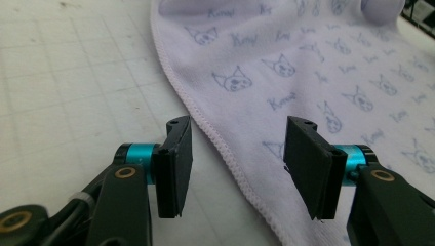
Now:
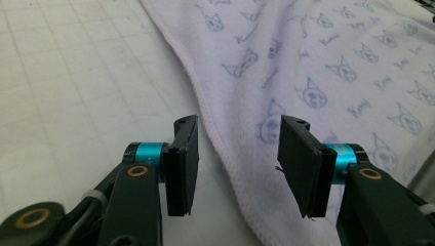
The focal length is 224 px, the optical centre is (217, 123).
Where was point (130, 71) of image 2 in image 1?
[147, 135]
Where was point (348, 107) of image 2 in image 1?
hidden
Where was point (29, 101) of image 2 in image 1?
[17, 185]
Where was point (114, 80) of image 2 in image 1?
hidden
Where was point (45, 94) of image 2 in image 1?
[40, 172]
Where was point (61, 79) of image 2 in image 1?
[61, 148]
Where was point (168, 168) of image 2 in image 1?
on the gripper
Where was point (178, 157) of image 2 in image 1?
on the gripper
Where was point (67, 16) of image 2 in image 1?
[74, 57]
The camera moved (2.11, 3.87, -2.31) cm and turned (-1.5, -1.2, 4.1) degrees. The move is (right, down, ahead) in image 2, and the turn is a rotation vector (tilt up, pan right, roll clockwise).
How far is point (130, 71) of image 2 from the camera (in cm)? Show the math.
In image 1: (147, 135)
Lens distortion: small
With the camera's turn undone = (147, 135) rotated by (1.5, 1.2, -4.1) degrees = (153, 134)
Shift in y = 134 - 71 = 63 px
Pixels from centre = 134 - 123 = 11 px
Depth = (focal length × move down - pixels from centre × move ahead) / shift = (224 × 3.87 - 11 × (-2.31)) / 63 = (866.88 - (-25.41)) / 63 = 892.29 / 63 = 14.2 cm
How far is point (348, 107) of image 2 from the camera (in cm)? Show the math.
In image 1: hidden, so can't triangulate
Depth by eye ≈ 16.9 cm
